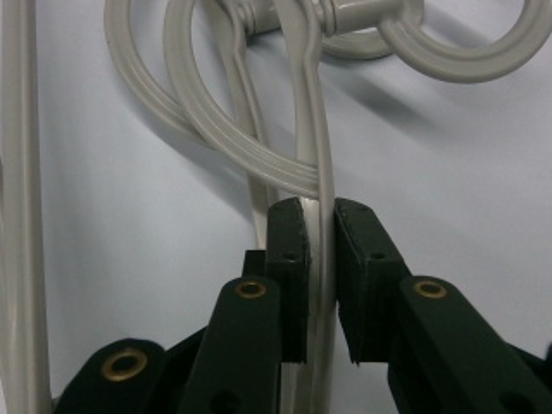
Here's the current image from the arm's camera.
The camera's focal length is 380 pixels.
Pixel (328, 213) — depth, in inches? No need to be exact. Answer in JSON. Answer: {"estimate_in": 4}
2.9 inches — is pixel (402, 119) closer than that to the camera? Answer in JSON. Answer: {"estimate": false}
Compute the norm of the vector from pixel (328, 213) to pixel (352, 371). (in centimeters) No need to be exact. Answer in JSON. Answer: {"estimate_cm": 6}
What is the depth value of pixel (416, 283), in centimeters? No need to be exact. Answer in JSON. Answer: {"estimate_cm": 7}
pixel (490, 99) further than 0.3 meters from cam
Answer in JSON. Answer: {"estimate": false}
